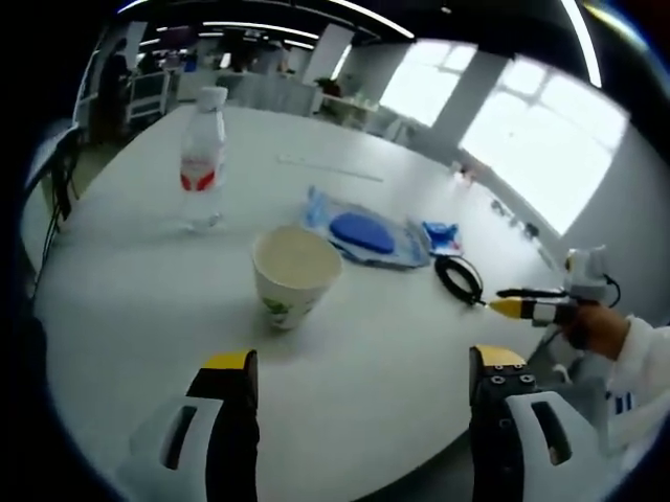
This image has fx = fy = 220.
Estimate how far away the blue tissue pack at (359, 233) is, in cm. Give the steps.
Real size ≈ 21.5 cm
Endpoints: (302, 213), (430, 258)
Size in the image = √((430 - 302)² + (258 - 213)²) = 136 px
Distance from the camera = focal length × real size / size in the image = 220 × 21.5 / 136 = 34.8 cm
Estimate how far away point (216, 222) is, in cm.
25.5
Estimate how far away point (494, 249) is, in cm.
62.0
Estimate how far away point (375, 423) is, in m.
0.167
